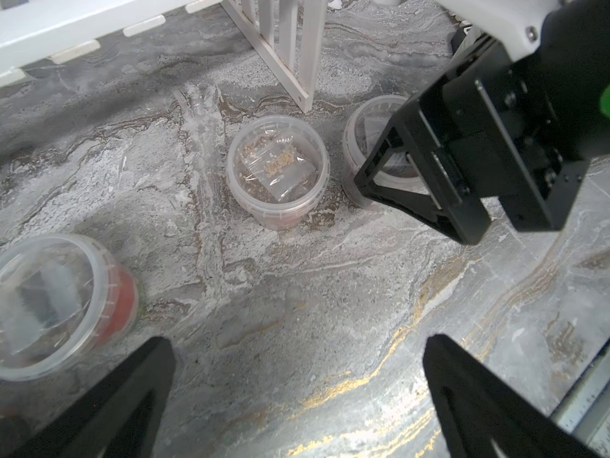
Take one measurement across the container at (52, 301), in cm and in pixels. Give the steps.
True size ≈ 7.0 cm
Edge pixels: (11, 247), (75, 362)
Size in pixels = √((75 − 11)² + (362 − 247)²) = 132 px
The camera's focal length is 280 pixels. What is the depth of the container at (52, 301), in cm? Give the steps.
Depth = focal length × true size / size in pixels = 280 × 7.0 / 132 = 14.8 cm
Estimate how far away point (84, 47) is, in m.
0.122
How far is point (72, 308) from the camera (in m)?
0.146
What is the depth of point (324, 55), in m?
0.303
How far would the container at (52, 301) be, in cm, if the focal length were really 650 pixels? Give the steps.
Depth = focal length × true size / size in pixels = 650 × 7.0 / 132 = 34.5 cm
